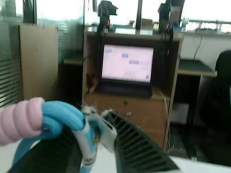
So how far is the laptop at (127, 65) from the wooden cabinet at (129, 108)? Reply in plain English.
Answer: About 0.31 m, straight-line.
the laptop at (127, 65) vs the spot at pixel (211, 132), which is further away
Reply in plain English.
Answer: The spot at pixel (211, 132) lies farther out.
In this picture, how far from the camera is the wooden cabinet at (129, 108)? Reply in plain English.
Answer: Depth: 1.27 m.
I need to know: is the spot at pixel (186, 41) over 3 m from the camera? Answer yes or no.
Answer: No.
In this picture, how far from the camera is the spot at pixel (43, 21)? Reply in plain English.
Answer: I'd estimate 1.34 m.
The spot at pixel (169, 61) is how far from the camera? Reply in plain English.
Answer: Depth: 1.35 m.
Camera-to-spot at pixel (158, 107) range? Reply in plain English.
Answer: Around 1.25 m.
distance camera the spot at pixel (170, 54)
Reply in plain English.
Answer: 1.32 m.
